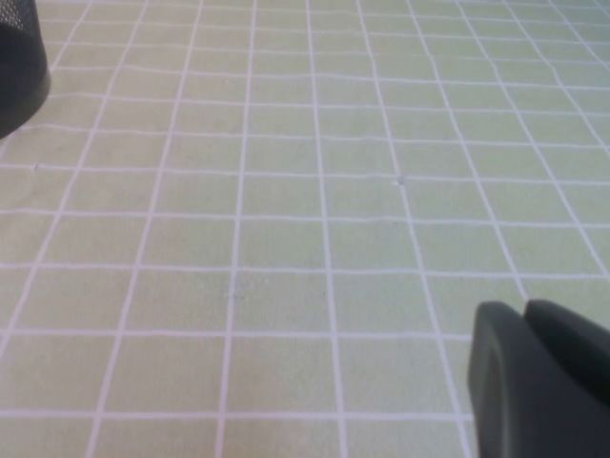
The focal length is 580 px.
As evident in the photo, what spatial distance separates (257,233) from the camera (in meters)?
0.33

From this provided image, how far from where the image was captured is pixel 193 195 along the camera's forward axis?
0.35 m

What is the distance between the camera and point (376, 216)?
0.34 meters

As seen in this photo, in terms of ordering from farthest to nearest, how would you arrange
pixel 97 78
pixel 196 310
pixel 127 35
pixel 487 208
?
1. pixel 127 35
2. pixel 97 78
3. pixel 487 208
4. pixel 196 310

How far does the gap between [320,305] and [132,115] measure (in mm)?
207

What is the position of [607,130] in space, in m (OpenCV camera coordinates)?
(0.219, -0.080, 0.420)

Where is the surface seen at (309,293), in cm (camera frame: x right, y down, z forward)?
(0.3, 2.7, 29.6)

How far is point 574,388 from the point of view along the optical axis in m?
0.09

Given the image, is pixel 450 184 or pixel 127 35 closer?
pixel 450 184

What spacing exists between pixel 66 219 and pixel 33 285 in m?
0.05

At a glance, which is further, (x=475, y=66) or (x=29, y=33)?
(x=475, y=66)

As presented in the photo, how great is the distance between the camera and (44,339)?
10.56 inches

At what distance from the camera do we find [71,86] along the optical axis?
42.5cm

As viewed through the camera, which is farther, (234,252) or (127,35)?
(127,35)

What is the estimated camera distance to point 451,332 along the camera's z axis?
28.3 centimetres

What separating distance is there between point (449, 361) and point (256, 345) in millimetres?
90

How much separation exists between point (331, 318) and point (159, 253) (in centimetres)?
10.0

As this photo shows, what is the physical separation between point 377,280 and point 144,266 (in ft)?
0.40

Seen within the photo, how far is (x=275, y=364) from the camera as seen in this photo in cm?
26.5

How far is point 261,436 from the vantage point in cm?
24.0

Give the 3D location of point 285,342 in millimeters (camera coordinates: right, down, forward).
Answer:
(-8, 48, 274)

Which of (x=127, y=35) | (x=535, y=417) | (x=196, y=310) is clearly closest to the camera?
(x=535, y=417)

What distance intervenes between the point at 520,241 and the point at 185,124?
0.23 m
